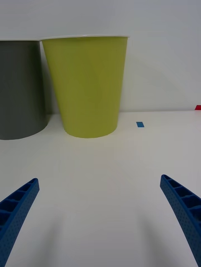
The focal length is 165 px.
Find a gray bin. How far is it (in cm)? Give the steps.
Location: (20, 89)
Edge pixels: (25, 41), (25, 137)
Size in pixels = 137 - 41 = 96 px
Real size ~ 23.0 cm
Depth = focal length * real size / size in pixels = 165 * 23.0 / 96 = 39.5 cm
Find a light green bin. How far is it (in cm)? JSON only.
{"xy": [87, 86], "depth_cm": 35.4}
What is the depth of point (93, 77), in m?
0.345
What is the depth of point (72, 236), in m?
0.208
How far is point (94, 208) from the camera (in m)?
0.243
